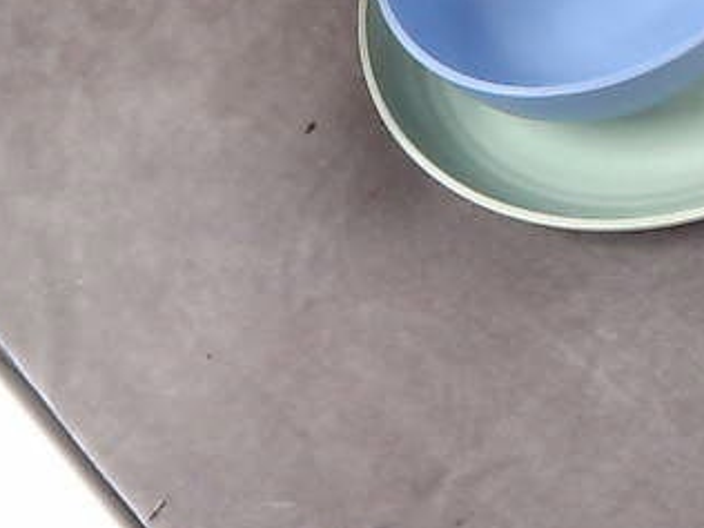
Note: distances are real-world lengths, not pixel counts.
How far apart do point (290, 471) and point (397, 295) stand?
0.239 ft

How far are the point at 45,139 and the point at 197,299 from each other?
0.123 meters

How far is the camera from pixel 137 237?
1.357 ft

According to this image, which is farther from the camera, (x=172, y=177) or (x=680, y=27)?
(x=172, y=177)

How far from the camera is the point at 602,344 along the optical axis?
0.321 metres

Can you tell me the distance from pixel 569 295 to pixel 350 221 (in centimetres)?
8.9

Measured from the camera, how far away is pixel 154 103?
437 mm

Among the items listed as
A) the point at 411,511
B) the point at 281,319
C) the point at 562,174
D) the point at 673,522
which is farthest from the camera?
the point at 281,319

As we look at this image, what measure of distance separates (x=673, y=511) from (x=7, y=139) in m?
0.333

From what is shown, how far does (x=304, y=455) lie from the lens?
0.347 metres

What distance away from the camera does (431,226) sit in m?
0.363

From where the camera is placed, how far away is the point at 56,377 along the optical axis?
403mm

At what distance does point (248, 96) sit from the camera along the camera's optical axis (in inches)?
16.50

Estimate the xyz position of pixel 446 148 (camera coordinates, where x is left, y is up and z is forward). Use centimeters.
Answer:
(-3.4, 4.2, 36.6)

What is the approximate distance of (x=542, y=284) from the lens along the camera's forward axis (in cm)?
33.7

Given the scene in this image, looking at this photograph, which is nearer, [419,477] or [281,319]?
[419,477]

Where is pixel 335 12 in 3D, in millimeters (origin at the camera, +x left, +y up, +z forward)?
(7, 103, 419)

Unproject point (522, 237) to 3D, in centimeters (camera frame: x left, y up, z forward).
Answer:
(-5.9, 0.9, 34.7)

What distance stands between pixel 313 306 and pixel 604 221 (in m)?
0.112

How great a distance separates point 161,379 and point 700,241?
0.657ft

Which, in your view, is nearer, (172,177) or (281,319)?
(281,319)

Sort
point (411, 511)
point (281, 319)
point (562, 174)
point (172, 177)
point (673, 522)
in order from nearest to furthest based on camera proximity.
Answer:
point (673, 522), point (411, 511), point (562, 174), point (281, 319), point (172, 177)

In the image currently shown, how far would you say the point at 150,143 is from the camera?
0.430 m
